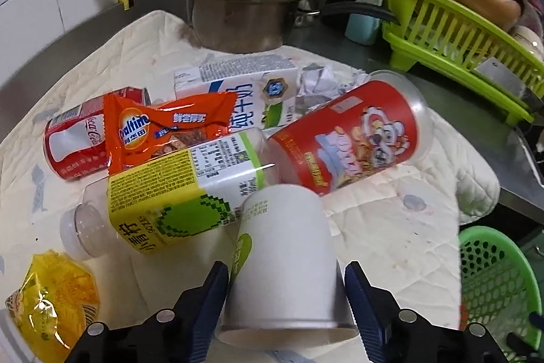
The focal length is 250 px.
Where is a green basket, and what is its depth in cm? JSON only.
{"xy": [497, 274], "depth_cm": 31.8}
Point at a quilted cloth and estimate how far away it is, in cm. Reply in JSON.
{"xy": [387, 233], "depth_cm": 19.3}
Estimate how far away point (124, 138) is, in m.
0.152
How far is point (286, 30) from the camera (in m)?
0.340
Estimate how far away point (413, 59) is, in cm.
36.2
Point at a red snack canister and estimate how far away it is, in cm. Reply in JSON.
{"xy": [350, 135], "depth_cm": 16.0}
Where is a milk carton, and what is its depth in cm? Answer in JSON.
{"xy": [240, 86], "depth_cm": 19.0}
